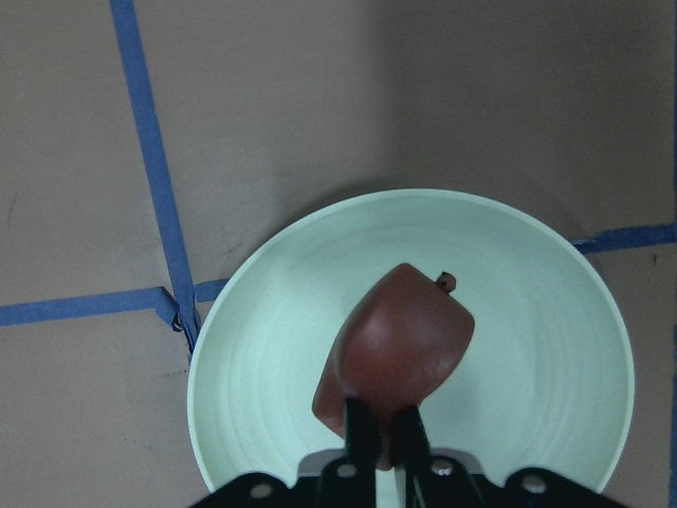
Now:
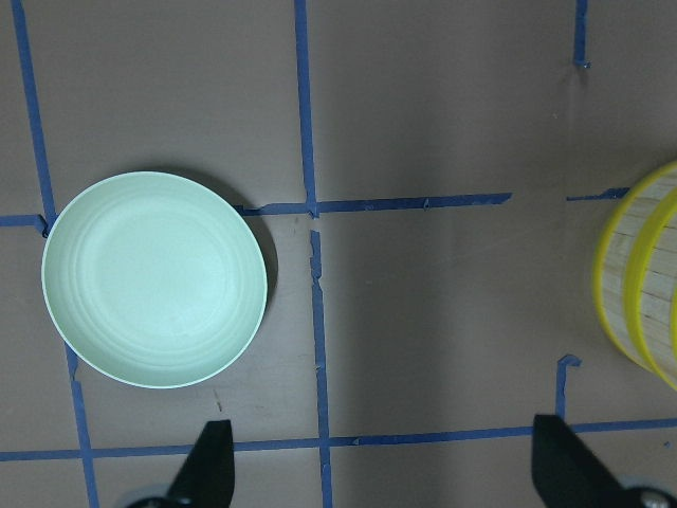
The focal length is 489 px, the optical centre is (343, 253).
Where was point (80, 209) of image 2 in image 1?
[253, 277]
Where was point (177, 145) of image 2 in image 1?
[426, 137]
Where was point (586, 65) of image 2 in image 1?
out of view
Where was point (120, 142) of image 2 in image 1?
[315, 139]
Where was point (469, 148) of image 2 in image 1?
out of view
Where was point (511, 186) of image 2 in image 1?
out of view
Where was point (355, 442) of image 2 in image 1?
out of view
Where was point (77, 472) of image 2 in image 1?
out of view
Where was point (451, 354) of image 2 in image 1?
out of view
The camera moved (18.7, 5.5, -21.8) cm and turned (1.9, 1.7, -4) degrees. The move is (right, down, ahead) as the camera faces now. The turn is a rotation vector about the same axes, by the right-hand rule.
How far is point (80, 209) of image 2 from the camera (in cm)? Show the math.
Same point in image 1: (253, 277)
Lens distortion: small
Corrected for the turn = (253, 277) rotated by (-1.9, -1.7, 4) degrees = (236, 287)
Shift in x = 236 - 80 = 156 px
Pixels from centre = 236 - 343 = -107 px
Depth = (focal length * move right - pixels from centre * move ahead) / shift = (489 * 18.7 - (-107) * (-21.8)) / 156 = (9144.3 - 2332.6) / 156 = 6811.7 / 156 = 43.7 cm
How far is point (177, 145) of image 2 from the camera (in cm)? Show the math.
Same point in image 1: (426, 137)
Lens distortion: small
Corrected for the turn = (426, 137) rotated by (-1.9, -1.7, 4) degrees = (418, 160)
Shift in x = 418 - 177 = 241 px
Pixels from centre = 418 - 343 = 75 px
Depth = (focal length * move right - pixels from centre * move ahead) / shift = (489 * 18.7 - 75 * (-21.8)) / 241 = (9144.3 - (-1635)) / 241 = 10779.3 / 241 = 44.7 cm
